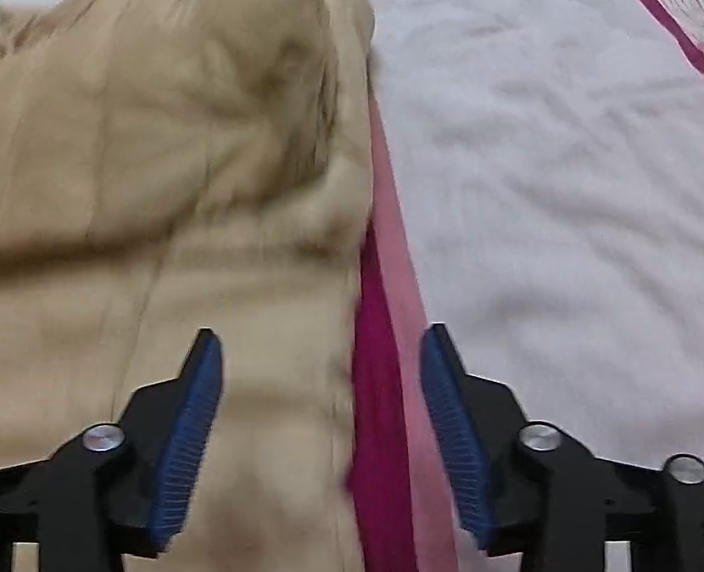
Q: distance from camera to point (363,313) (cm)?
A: ~19.4 centimeters
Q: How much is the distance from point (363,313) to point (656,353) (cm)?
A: ~11.3 centimeters
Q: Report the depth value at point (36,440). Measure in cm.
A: ~16.1 centimeters
